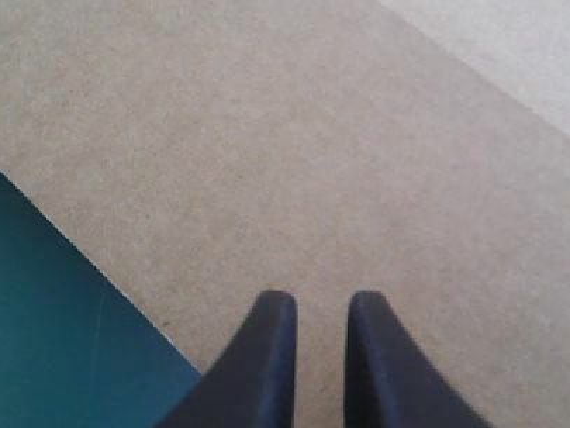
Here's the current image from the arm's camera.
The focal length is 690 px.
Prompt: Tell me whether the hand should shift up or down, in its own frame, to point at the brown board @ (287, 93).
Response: up

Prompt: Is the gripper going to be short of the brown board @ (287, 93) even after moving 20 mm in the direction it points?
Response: yes

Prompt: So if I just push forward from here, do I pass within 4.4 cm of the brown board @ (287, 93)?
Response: yes

